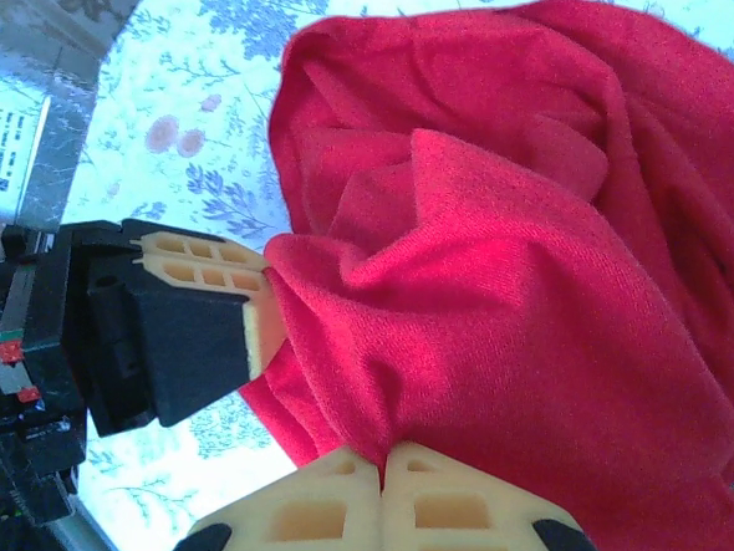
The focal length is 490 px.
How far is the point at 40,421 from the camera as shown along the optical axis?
0.424 ft

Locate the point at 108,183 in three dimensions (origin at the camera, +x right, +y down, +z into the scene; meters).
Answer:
(-0.237, -0.084, 0.447)

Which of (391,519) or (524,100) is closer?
(391,519)

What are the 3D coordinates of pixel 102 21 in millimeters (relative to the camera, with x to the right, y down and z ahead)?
(-305, -293, 563)

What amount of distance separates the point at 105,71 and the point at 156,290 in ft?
1.50

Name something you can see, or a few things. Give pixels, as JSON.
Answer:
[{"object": "t-shirt", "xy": [495, 294]}]

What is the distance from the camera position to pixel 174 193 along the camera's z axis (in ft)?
1.34

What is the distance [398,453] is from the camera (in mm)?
83

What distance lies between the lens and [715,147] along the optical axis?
0.25 meters

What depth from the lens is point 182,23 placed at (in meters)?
0.47

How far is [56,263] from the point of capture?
0.15m

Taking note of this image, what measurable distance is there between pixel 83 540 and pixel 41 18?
0.52 m

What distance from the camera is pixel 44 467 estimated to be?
13.2 cm

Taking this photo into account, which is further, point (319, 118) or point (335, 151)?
point (319, 118)

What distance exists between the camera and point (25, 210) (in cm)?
12.3

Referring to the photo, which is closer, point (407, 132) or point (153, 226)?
point (153, 226)

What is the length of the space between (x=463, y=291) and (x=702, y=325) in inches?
6.35
